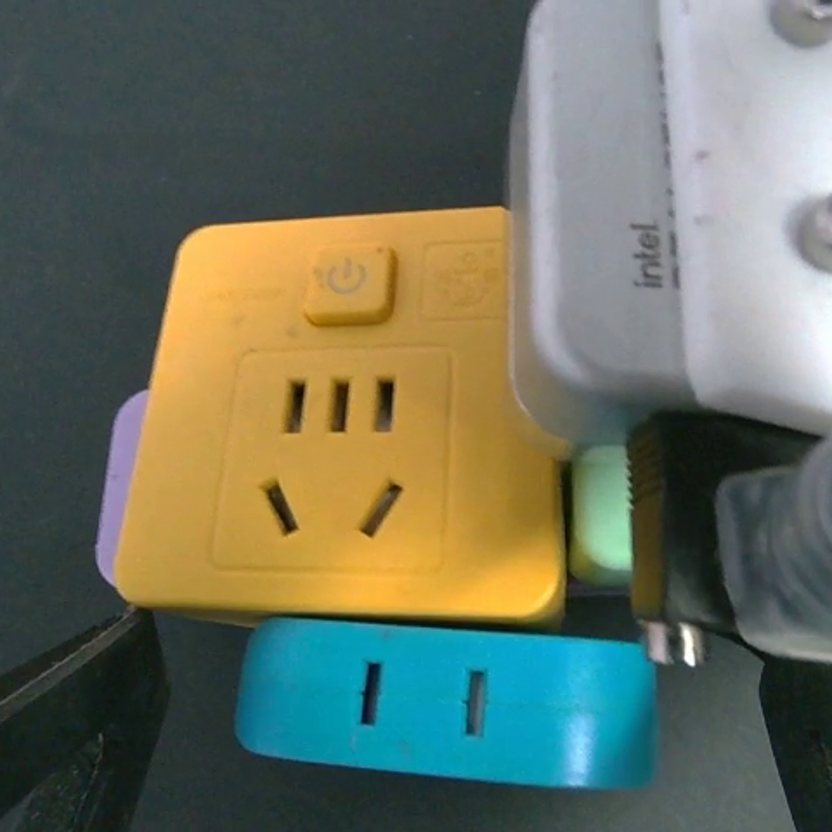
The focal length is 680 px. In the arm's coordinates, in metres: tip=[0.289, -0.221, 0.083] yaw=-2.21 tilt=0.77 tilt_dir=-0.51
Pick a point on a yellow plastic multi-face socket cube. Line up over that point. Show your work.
Yellow plastic multi-face socket cube: at (338, 451)
Where the gripper would land: (465, 656)
Error right in the picture: about -0.013 m
Error up in the picture: about 0.024 m
Picture right, in the arm's axes = (cos(yaw), sin(yaw)) = (cos(-2.21), sin(-2.21)) = (-0.597, -0.803)
Picture up, in the arm's axes = (-sin(yaw), cos(yaw)) = (0.803, -0.597)
Move = error right * picture right + error up * picture up = -0.013 * (-0.597, -0.803) + 0.024 * (0.803, -0.597) = (0.027, -0.004) m
Goal = tip + move = (0.289, -0.221) + (0.027, -0.004) = (0.316, -0.225) m
Length of the move = sqrt(0.027^2 + (-0.004)^2) = 0.027 m
Lined up before the move (within 0.02 m)? 0.027 >= 0.02, so no
